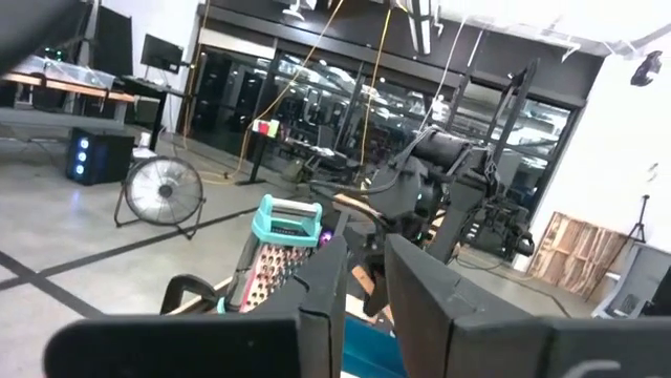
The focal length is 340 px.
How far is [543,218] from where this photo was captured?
428.3 centimetres

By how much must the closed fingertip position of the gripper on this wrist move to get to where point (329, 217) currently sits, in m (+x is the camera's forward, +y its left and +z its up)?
(2.539, 0.072, -0.179)

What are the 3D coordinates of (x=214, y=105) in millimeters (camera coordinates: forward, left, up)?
(5244, 1909, 1343)

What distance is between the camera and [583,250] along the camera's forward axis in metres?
4.122

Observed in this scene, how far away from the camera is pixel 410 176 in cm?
40.6

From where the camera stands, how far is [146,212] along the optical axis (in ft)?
8.480

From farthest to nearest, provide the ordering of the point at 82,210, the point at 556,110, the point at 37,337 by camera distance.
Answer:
1. the point at 556,110
2. the point at 82,210
3. the point at 37,337

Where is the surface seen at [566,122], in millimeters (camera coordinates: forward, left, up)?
(4285, -2919, 891)

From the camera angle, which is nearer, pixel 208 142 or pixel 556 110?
pixel 556 110

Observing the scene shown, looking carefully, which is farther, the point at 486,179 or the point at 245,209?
the point at 245,209

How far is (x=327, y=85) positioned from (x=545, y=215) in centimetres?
338.6

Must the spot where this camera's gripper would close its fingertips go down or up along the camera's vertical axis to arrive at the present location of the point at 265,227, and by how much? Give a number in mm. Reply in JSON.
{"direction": "down", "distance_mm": 40}

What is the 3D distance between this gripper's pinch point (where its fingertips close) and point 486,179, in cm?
58.4

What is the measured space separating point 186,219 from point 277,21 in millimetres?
3571

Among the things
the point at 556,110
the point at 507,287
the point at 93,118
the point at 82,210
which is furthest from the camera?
the point at 556,110

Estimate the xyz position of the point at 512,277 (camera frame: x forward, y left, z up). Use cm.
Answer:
(414.7, -214.6, -104.8)

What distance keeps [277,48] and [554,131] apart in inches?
156.92

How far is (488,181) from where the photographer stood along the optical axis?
631 millimetres

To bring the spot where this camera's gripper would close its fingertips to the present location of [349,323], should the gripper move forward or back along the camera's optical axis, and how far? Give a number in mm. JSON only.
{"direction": "forward", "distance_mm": 544}

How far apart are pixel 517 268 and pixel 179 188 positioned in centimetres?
417.0

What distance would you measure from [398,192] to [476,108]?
4604 mm

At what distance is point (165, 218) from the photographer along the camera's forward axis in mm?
2645

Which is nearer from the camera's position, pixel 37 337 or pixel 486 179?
pixel 486 179

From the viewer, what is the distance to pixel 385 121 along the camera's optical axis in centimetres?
473.9

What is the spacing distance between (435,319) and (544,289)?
4.841 m

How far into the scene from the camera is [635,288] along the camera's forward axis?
2580 millimetres

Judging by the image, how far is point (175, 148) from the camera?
15.825ft
